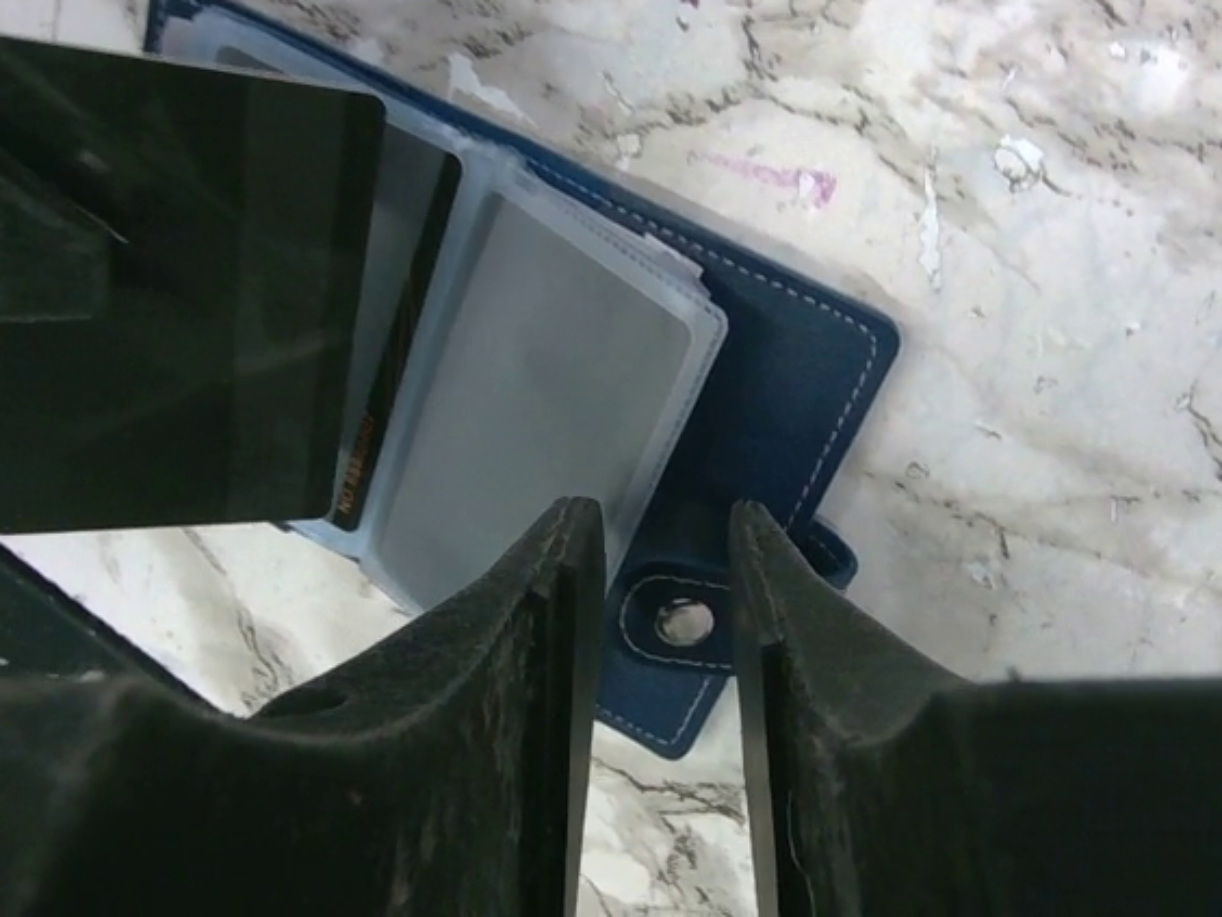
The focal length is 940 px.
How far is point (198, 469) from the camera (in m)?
0.16
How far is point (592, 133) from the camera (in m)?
0.17
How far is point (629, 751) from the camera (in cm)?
20.8
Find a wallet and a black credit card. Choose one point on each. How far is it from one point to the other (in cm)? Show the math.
Wallet: at (770, 384), depth ≈ 16.9 cm
Black credit card: at (159, 408), depth ≈ 14.7 cm
Difference in the image plane ≈ 9.8 cm
Depth difference = 16.9 - 14.7 = 2.2 cm
Distance = √(difference in the image plane² + depth difference²) = √(9.8² + 2.2²) = 10.0 cm
